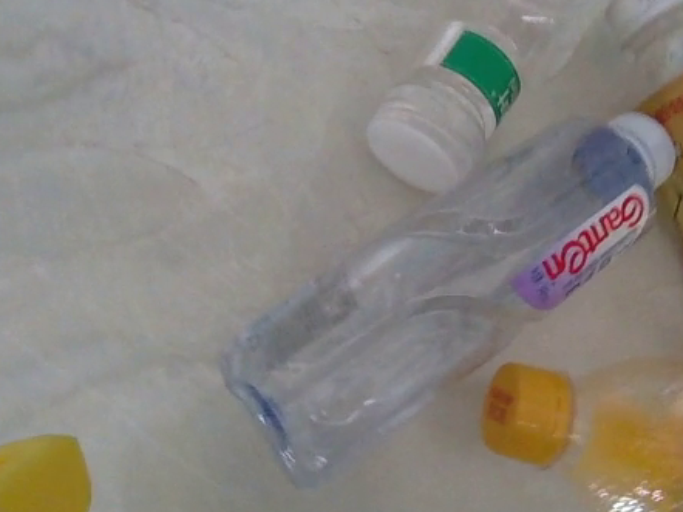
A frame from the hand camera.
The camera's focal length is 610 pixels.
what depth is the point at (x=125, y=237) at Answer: Close to 0.22 meters.
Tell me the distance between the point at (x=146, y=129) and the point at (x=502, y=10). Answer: My estimate is 0.14 meters.
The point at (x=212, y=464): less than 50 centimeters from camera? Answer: Yes.
